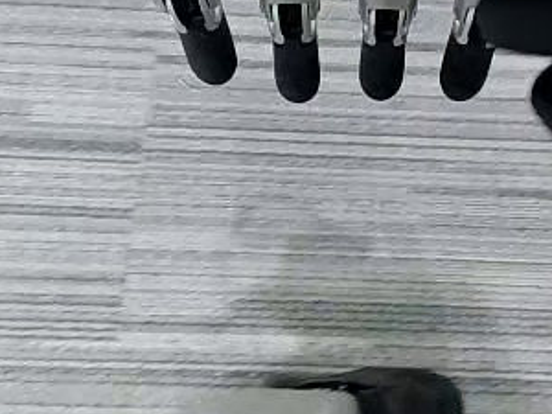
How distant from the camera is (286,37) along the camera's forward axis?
0.568 feet

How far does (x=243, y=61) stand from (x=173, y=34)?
0.083 m

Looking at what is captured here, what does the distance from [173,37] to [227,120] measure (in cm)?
11.5

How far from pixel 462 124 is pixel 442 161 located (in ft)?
0.159

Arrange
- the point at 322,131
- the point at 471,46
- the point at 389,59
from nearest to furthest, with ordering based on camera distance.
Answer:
the point at 471,46, the point at 389,59, the point at 322,131

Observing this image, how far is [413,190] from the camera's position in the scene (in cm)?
57.2

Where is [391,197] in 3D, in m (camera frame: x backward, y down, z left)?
(-0.571, -0.009, -0.116)

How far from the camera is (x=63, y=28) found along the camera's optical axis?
2.117 feet

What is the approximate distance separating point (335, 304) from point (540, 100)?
483 millimetres

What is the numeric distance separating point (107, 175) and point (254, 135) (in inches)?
5.96

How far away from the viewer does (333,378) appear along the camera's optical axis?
0.526 metres

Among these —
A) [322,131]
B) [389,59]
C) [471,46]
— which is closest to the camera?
[471,46]

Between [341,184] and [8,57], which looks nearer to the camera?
[341,184]

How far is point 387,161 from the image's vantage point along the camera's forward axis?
58.2cm

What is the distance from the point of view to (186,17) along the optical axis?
0.155 m

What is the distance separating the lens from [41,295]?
0.569m

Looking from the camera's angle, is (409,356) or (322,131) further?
(322,131)

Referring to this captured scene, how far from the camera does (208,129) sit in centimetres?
60.0

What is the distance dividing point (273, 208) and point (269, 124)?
91mm

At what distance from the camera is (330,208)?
571mm

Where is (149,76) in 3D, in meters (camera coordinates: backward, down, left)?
(-0.622, -0.138, 0.131)

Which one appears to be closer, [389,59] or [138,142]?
[389,59]

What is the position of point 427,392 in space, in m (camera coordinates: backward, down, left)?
(-0.505, 0.166, -0.136)
